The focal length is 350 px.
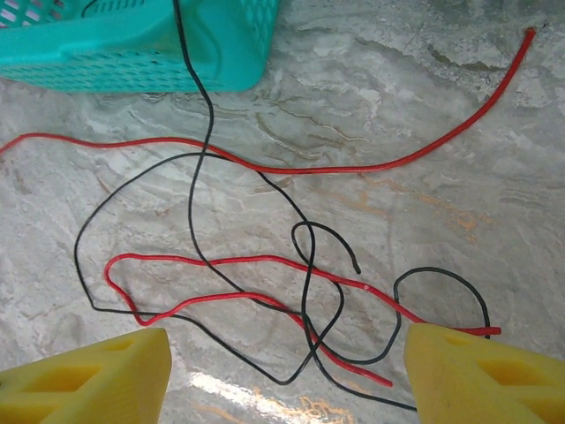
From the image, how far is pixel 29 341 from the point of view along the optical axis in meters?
0.25

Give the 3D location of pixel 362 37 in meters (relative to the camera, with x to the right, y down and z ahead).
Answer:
(0.046, -0.102, 0.199)

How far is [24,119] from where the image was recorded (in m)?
0.31

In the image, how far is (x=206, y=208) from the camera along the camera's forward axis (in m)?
0.22

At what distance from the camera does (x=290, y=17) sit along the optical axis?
22.0 cm

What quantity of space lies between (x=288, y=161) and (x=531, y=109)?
0.402ft

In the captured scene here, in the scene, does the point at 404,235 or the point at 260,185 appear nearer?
the point at 404,235

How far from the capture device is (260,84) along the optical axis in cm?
21.9

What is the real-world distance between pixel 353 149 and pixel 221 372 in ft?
0.47

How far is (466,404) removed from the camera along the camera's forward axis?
6.5 cm

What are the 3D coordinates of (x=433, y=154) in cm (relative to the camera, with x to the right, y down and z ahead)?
(7.5, -2.9, 17.3)

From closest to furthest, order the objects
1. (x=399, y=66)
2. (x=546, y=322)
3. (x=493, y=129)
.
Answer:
(x=546, y=322) < (x=493, y=129) < (x=399, y=66)

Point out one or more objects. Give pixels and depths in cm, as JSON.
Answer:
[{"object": "marbled tabletop", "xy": [459, 114], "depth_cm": 17.1}]

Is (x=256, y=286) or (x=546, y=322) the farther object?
(x=256, y=286)

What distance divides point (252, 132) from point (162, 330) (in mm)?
148

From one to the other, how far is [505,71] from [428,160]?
0.06m

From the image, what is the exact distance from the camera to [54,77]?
22.2 cm

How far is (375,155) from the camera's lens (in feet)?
0.60
